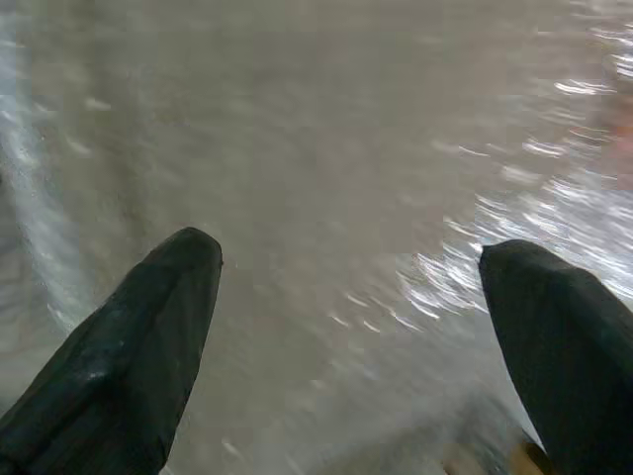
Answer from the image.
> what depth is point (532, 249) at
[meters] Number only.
0.089
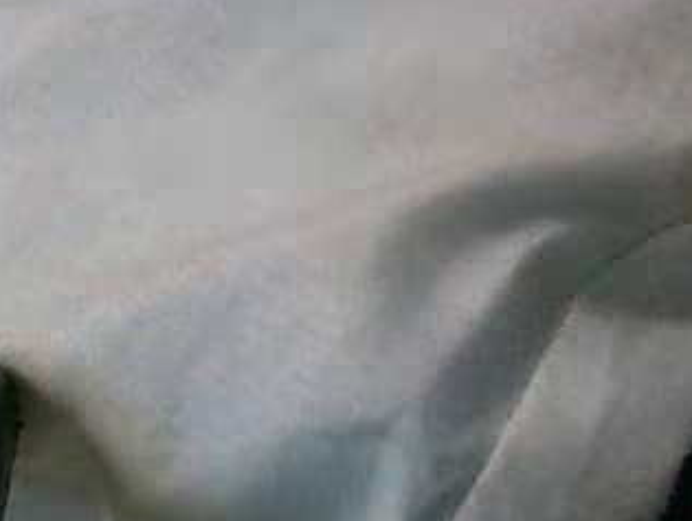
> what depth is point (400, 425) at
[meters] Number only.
0.080
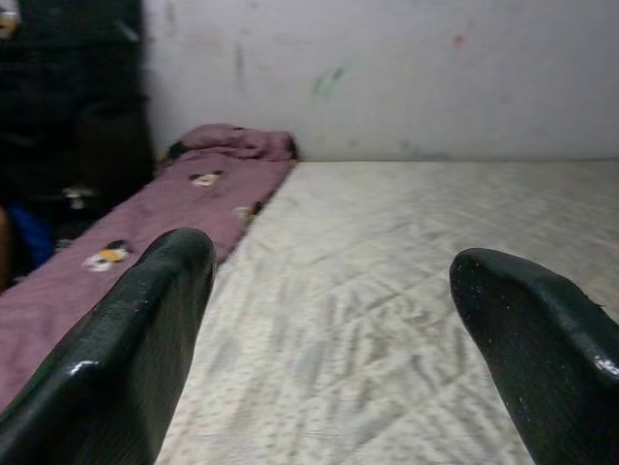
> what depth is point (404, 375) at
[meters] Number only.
0.560
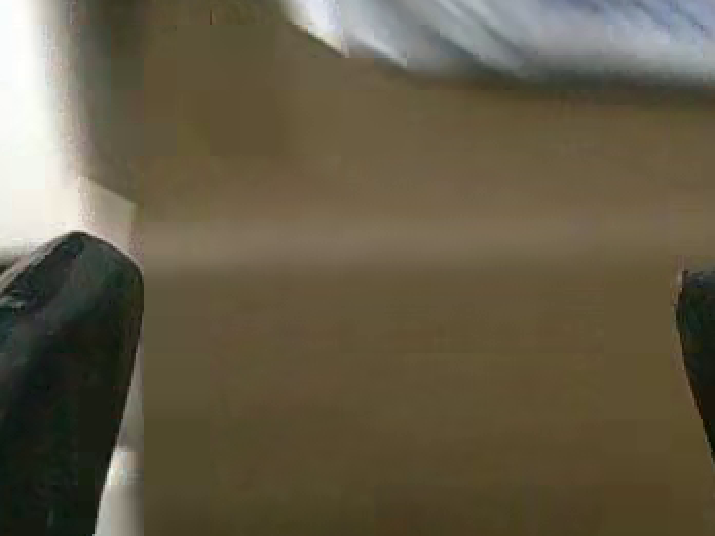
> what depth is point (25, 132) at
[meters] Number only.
0.327
